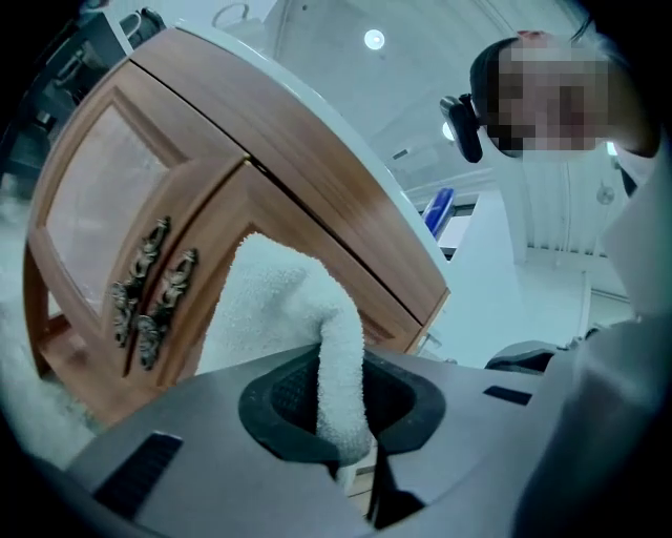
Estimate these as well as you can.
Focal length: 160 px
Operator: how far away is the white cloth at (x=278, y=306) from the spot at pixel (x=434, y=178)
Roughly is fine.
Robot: Roughly 230 inches.
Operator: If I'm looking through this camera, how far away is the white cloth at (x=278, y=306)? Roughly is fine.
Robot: About 3 inches.
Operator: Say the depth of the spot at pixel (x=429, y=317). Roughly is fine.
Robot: Somewhere near 8 inches.
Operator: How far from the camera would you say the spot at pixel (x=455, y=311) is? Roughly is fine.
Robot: Somewhere near 90 inches.
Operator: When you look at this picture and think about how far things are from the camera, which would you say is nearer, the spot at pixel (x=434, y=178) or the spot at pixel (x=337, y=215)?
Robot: I'd say the spot at pixel (x=337, y=215).
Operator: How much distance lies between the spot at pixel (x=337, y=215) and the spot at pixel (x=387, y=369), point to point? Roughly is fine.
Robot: 5 inches
